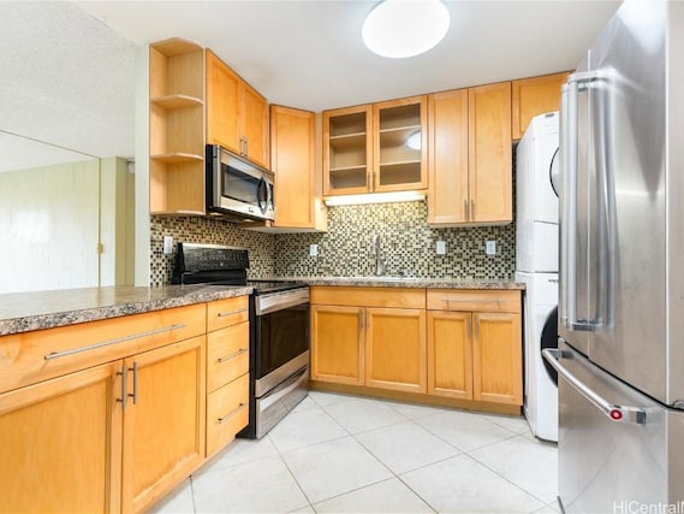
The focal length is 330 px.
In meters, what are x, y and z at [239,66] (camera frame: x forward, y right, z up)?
(2.22, -0.70, 1.29)

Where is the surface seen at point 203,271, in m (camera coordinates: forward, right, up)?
(2.22, -0.94, -0.10)

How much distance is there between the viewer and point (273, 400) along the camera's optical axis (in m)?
2.03

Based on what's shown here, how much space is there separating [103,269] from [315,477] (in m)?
4.41

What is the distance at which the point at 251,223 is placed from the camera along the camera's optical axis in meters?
2.70

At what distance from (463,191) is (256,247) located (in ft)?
6.00

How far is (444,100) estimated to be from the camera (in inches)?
103

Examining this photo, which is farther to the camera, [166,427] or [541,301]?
[541,301]

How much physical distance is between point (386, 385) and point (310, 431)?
0.68 metres

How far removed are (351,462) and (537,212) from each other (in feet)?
5.57

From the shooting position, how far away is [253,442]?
6.08 feet

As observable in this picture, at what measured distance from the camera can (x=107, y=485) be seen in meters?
1.05

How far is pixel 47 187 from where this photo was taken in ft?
15.1

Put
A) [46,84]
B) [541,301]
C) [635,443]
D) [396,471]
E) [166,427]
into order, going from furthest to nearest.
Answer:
1. [46,84]
2. [541,301]
3. [396,471]
4. [166,427]
5. [635,443]

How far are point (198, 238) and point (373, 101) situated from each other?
5.84 feet

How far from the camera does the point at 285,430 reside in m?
2.01

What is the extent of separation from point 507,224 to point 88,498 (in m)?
2.90

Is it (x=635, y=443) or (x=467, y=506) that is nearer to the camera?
(x=635, y=443)

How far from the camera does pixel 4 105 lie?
2777 millimetres

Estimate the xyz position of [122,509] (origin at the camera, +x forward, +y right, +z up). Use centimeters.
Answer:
(109, -74, -85)

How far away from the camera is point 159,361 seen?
1262mm

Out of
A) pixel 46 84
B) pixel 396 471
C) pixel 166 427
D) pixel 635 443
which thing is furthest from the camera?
pixel 46 84

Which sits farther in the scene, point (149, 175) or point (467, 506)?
point (149, 175)
